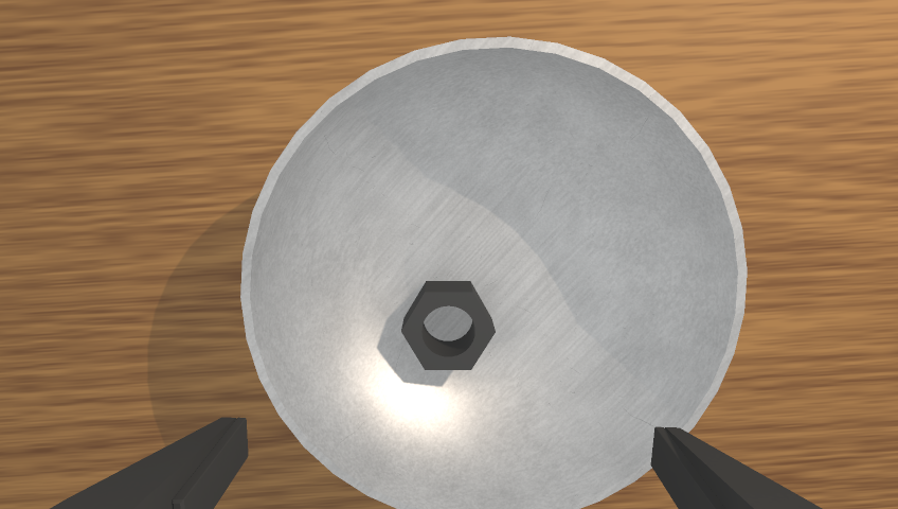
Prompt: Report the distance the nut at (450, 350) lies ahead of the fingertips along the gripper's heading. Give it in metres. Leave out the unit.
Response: 0.088

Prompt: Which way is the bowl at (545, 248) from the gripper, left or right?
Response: right

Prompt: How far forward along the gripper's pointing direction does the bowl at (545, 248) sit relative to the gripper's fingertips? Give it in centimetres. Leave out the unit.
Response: 10.1

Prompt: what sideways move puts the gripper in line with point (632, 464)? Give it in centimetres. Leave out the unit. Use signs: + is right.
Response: +6.5

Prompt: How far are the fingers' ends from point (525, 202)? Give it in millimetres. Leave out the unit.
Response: 115

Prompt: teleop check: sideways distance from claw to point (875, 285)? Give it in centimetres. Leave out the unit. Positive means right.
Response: +18.3

